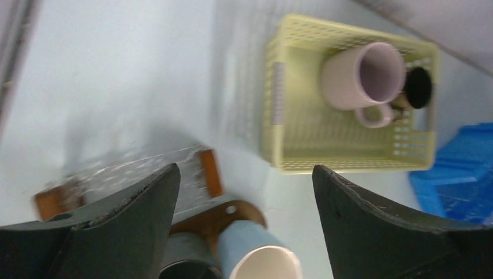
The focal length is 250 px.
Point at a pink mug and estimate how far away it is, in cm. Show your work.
Location: (358, 87)
Edge pixels: (322, 69), (400, 92)
Span in the image = √((400 - 322)² + (92 - 69)²) = 81 px
True span ≈ 12.5 cm
Depth = focal length × true span / span in the image = 250 × 12.5 / 81 = 38.6 cm
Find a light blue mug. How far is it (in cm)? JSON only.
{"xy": [267, 263], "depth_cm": 32.4}
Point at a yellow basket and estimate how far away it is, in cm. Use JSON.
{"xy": [314, 135], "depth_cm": 43.6}
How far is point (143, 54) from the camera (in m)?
0.345
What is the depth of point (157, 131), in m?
0.355
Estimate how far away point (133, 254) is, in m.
0.090
